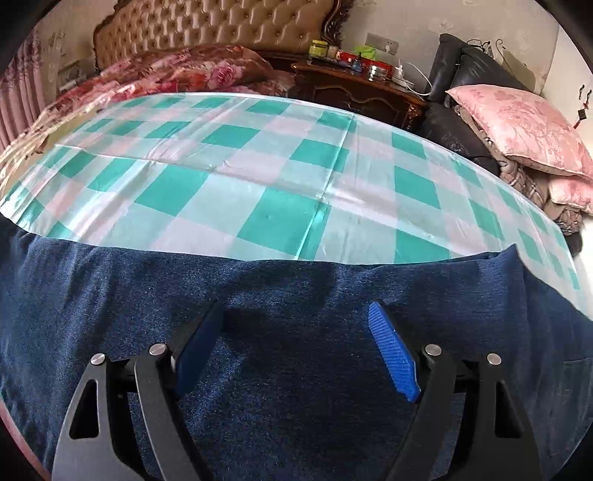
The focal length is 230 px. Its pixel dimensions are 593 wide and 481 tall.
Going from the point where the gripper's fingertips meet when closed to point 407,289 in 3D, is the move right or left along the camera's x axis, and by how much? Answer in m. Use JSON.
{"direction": "right", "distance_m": 0.064}

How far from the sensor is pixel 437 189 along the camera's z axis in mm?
228

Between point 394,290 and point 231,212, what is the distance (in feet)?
0.419

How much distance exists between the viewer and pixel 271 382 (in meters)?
0.094

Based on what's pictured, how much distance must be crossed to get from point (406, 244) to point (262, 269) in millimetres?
115

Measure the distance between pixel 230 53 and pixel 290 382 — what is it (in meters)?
1.166

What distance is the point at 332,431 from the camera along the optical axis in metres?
0.083

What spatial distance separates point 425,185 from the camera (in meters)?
0.229

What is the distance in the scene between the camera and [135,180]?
0.185m

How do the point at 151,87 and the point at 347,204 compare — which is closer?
the point at 347,204

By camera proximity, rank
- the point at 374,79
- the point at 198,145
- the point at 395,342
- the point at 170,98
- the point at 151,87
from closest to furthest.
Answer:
the point at 395,342, the point at 198,145, the point at 170,98, the point at 151,87, the point at 374,79

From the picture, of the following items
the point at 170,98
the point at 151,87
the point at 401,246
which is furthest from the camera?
the point at 151,87

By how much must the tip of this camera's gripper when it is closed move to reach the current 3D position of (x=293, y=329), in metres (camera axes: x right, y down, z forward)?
(-0.003, 0.006, -0.020)

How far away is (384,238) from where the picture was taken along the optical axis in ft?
0.555

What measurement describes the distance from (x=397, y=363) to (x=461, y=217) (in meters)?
0.209

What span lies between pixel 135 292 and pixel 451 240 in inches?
10.01

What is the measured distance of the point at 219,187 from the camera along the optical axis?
184 mm

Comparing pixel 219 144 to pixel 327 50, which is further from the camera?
pixel 327 50

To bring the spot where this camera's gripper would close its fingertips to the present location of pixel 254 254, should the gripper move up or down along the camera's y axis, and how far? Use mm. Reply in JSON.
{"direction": "up", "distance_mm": 30}

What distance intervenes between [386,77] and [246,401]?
1.195 metres

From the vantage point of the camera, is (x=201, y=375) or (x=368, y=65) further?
(x=368, y=65)

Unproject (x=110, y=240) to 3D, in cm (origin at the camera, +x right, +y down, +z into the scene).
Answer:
(-15.3, -0.3, 13.9)

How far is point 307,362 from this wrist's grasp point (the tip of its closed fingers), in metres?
0.036

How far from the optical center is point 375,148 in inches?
10.36

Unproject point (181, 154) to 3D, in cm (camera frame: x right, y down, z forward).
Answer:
(-12.9, -10.0, 21.5)

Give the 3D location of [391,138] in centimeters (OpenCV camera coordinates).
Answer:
(14.0, -15.8, 29.4)

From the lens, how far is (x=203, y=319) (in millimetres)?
88
